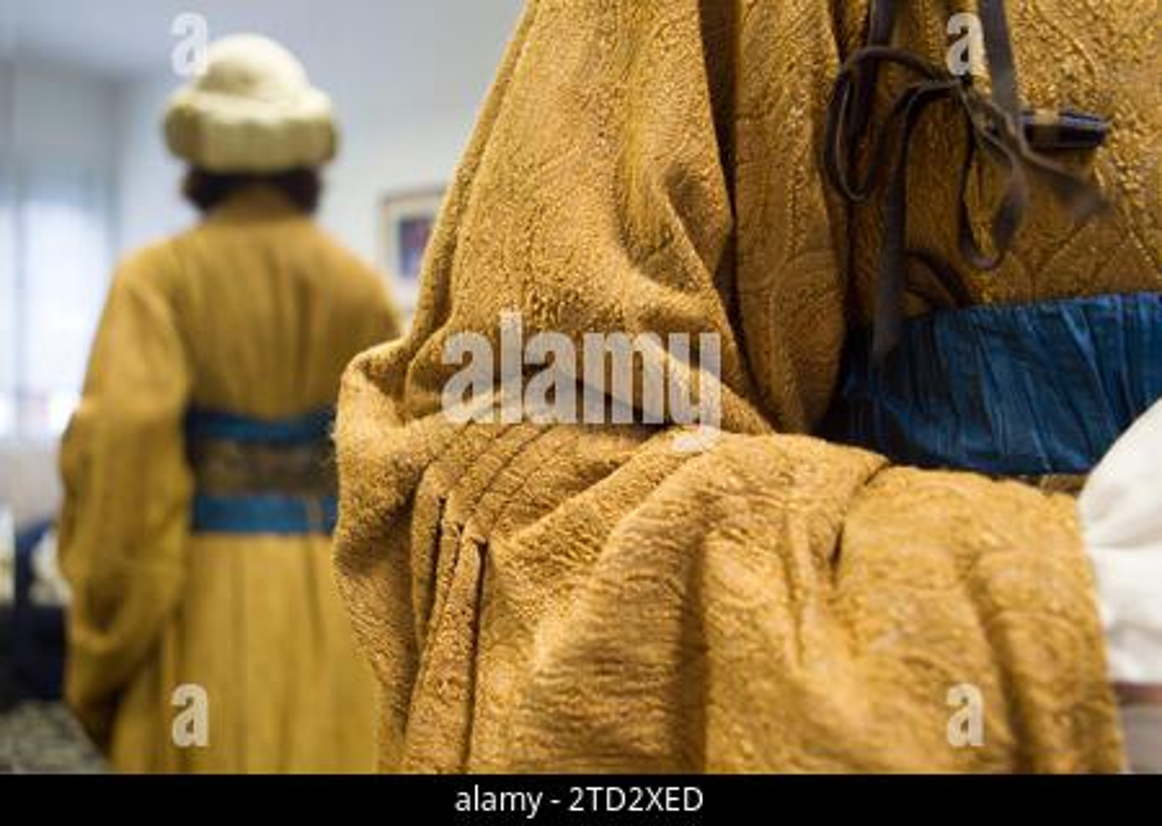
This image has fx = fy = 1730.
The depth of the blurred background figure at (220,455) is three hundred nine centimetres.
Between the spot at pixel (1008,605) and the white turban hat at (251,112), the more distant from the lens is the white turban hat at (251,112).
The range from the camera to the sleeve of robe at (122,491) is two hundred ninety centimetres.
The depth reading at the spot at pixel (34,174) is two hundred forty-three centimetres.
